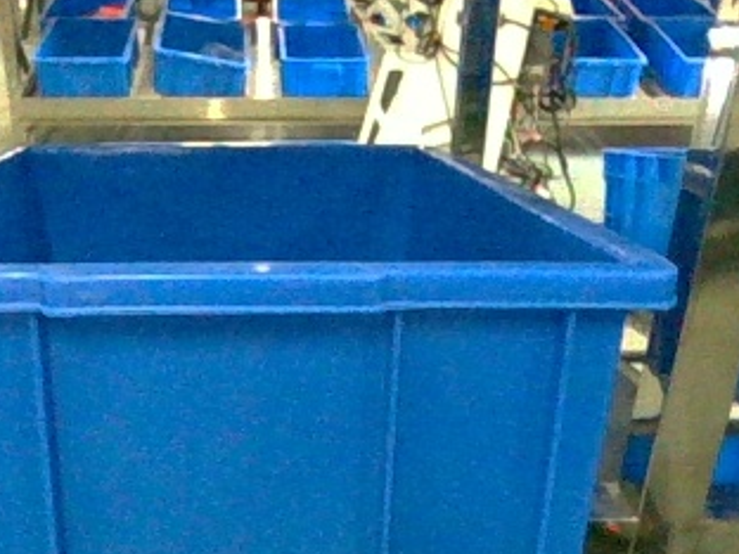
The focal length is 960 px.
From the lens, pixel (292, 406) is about 364 millimetres away.
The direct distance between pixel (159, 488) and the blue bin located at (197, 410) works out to 38 millimetres.
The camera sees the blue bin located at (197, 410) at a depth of 360 millimetres.
